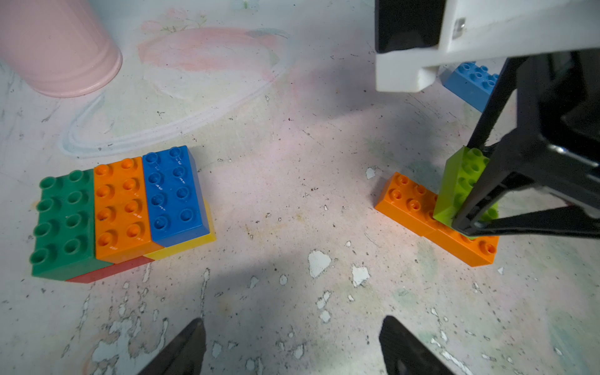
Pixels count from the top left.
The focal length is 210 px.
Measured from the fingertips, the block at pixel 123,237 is 4.6 in away.
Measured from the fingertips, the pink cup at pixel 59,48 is 11.3 in away.
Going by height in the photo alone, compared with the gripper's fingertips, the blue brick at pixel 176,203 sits higher.
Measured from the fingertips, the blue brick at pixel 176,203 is 4.1 in away.
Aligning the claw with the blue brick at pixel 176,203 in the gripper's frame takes 3.1 in left and 0.8 in up.
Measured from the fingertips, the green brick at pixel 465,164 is 6.1 in away.
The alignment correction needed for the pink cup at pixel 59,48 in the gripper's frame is 8.1 in left and 4.6 in up.
